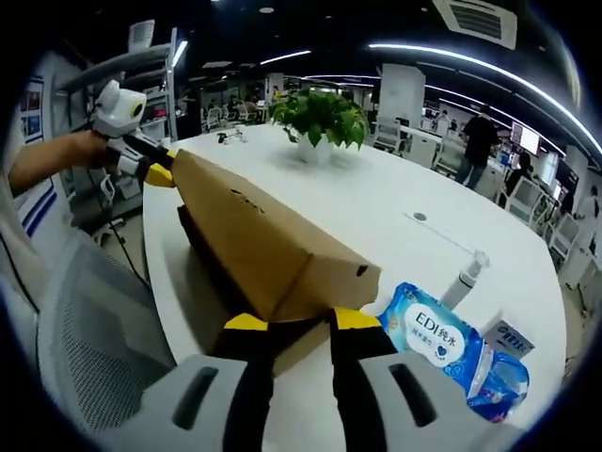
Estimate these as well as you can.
### Camera-wise, the spot at pixel [342, 211] or the spot at pixel [295, 76], which is closer?
The spot at pixel [342, 211].

### Seen from the camera, which is farther off, the spot at pixel [205, 68] or the spot at pixel [263, 78]?
The spot at pixel [263, 78].

### Estimate the real-world distance between the spot at pixel [348, 111] and the spot at pixel [443, 196]. No need to be exact.
472 mm.

### 300 mm: is the spot at pixel [348, 111] farther than that from the camera? Yes or no?
Yes.

### Who's closer to the camera, the spot at pixel [443, 196] or the spot at pixel [234, 378]?
The spot at pixel [234, 378].

### Say how far the spot at pixel [263, 78] is from the spot at pixel [295, 76]. No need to be exact.
1092 mm.

### Let me check the distance from the spot at pixel [342, 211] to the spot at pixel [205, 68]. No need to be exact.
6797 mm.

